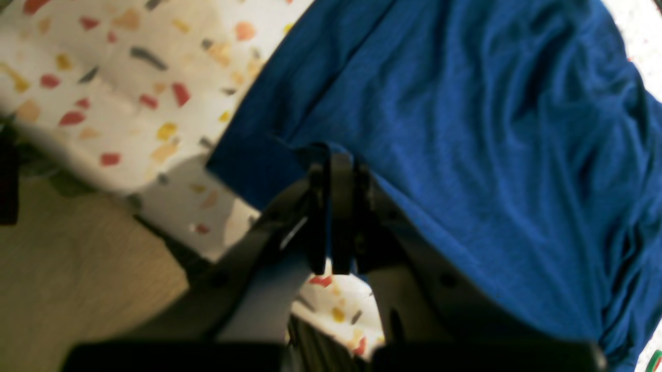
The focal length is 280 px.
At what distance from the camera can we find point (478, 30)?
23.7 centimetres

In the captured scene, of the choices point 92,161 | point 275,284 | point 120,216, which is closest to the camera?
point 275,284

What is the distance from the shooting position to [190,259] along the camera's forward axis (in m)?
0.19

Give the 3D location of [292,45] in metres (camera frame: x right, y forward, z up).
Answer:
(-0.030, 0.196, 0.100)

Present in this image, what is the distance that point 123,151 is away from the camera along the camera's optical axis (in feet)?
0.53

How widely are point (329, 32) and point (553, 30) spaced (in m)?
0.22

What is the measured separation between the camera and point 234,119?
19.0 cm

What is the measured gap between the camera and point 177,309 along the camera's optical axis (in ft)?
0.19

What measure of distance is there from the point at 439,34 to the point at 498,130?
10.0 cm

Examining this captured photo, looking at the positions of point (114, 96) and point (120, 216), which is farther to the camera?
point (120, 216)

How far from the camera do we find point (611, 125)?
283mm

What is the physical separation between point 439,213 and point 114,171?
22.3cm

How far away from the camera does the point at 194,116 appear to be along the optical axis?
0.598 feet

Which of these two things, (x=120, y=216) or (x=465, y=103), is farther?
(x=120, y=216)

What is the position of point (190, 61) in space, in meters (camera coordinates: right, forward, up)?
(-0.092, 0.178, 0.081)

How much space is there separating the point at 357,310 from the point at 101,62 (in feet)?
0.79

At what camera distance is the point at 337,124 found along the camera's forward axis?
20.9 centimetres

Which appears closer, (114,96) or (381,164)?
(114,96)

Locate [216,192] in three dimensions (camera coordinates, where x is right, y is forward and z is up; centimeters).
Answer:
(-8.0, 18.9, -0.3)

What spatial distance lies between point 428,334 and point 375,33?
21.2 cm

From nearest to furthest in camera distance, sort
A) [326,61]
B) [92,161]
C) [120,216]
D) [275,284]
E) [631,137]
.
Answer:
1. [275,284]
2. [92,161]
3. [326,61]
4. [631,137]
5. [120,216]

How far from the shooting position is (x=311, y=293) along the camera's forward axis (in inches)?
8.31

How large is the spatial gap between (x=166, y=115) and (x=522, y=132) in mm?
296
